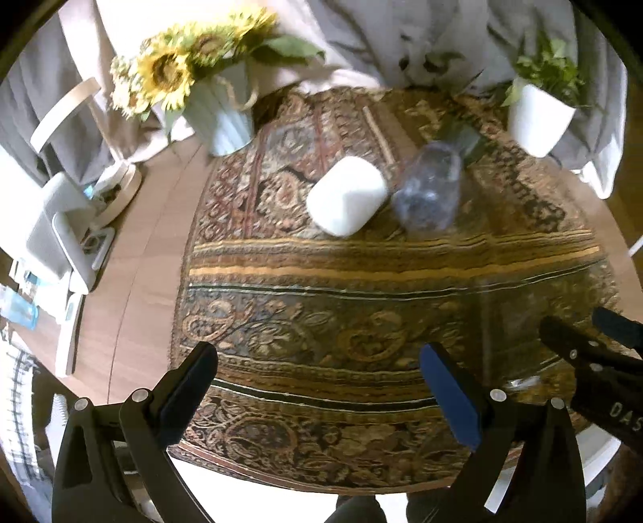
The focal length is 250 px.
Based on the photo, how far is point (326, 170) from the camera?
0.331 meters

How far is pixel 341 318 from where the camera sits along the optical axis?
230 millimetres

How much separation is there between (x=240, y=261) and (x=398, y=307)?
0.180 m

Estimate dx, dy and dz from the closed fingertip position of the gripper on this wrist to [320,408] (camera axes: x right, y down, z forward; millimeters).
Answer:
(1, 83, 62)

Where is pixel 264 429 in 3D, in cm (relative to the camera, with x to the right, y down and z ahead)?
(-4.9, 14.1, 18.8)

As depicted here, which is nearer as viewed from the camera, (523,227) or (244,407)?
(244,407)

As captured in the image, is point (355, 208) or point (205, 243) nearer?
point (355, 208)

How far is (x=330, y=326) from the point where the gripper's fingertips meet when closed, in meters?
0.099

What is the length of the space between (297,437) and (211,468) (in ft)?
0.326

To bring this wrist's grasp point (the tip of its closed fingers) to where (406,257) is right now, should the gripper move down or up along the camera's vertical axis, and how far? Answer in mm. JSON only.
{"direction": "up", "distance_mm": 52}

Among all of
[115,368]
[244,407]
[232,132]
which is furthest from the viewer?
[232,132]

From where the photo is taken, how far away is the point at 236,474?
0.546ft

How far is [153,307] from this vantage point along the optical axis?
26.7 centimetres

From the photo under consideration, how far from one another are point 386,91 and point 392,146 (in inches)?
7.34

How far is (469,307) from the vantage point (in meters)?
0.214

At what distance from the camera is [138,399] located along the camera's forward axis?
59mm

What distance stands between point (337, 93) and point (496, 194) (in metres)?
0.393

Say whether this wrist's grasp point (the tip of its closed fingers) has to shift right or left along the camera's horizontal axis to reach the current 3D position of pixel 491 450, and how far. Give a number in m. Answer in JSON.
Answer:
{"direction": "right", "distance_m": 0.046}

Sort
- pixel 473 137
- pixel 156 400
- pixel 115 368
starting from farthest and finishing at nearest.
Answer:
pixel 473 137 → pixel 115 368 → pixel 156 400

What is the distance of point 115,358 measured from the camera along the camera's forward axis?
0.240m

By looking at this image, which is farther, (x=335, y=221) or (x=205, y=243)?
(x=205, y=243)

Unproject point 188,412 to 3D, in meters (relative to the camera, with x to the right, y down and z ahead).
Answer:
(-0.048, 0.052, 0.072)

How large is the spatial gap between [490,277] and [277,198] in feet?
0.916

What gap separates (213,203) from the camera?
33.3cm

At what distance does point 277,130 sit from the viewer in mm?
409

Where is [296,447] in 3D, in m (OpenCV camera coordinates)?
(-0.019, 0.152, 0.177)

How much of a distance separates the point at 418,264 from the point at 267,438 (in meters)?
0.227
